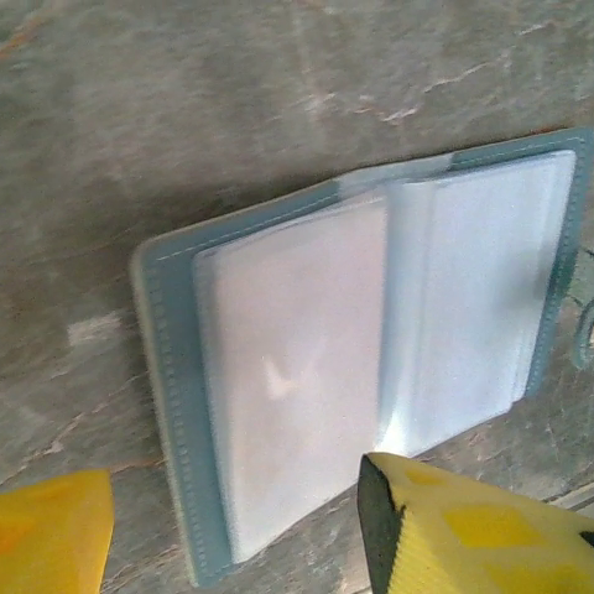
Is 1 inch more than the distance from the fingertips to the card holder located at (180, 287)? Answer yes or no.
No
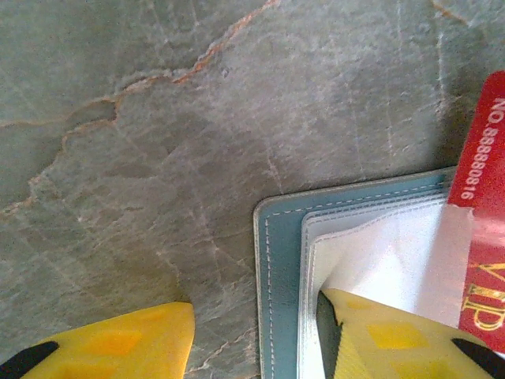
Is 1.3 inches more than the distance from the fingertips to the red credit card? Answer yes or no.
No
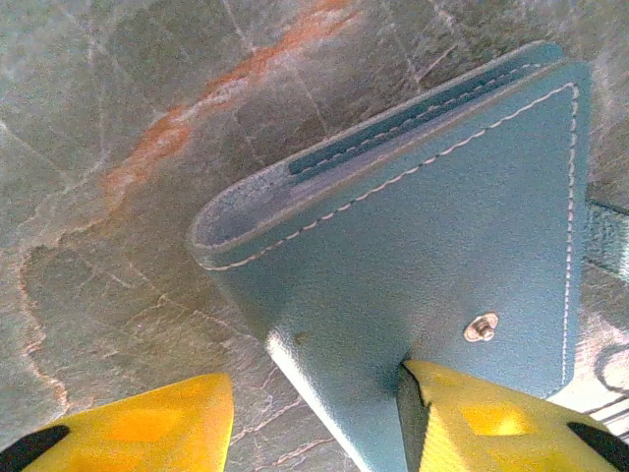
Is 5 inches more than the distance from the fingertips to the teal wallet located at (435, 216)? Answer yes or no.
Yes
